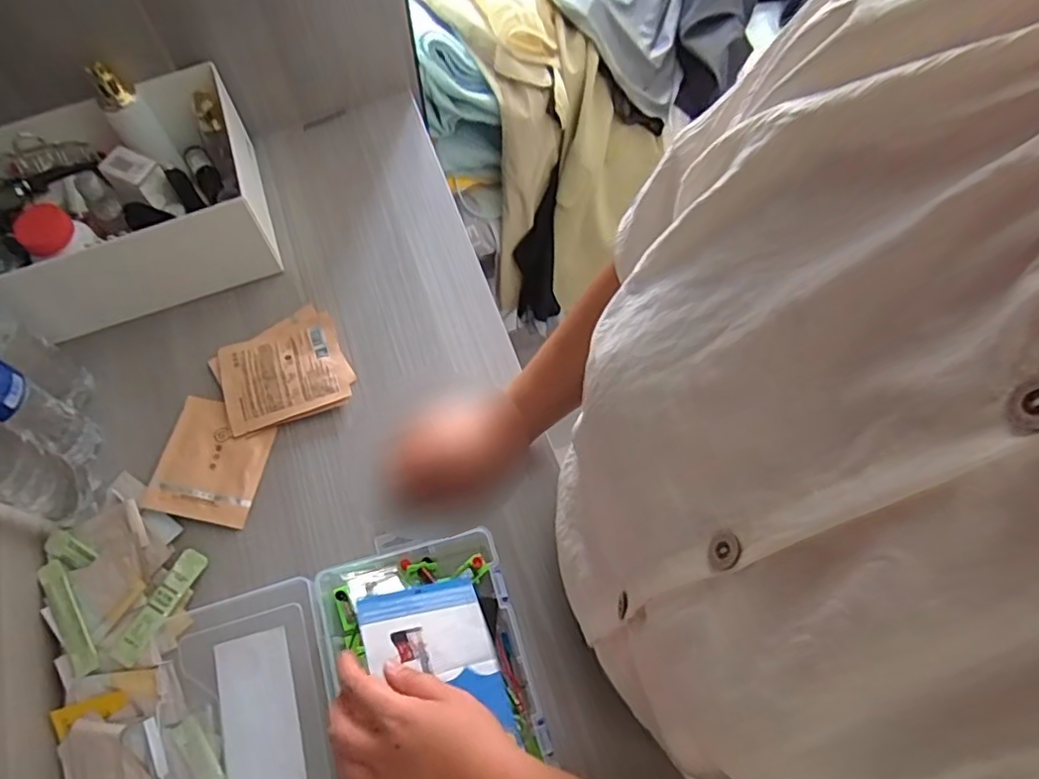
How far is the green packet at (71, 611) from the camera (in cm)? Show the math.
Endpoints: (47, 560), (88, 674)
Physical size ≈ 11.1 cm
Apparent size = √((88 − 47)² + (674 − 560)²) = 121 px
Focal length ≈ 610 px
Distance = focal length × physical size / apparent size = 610 × 11.1 / 121 = 56.0 cm
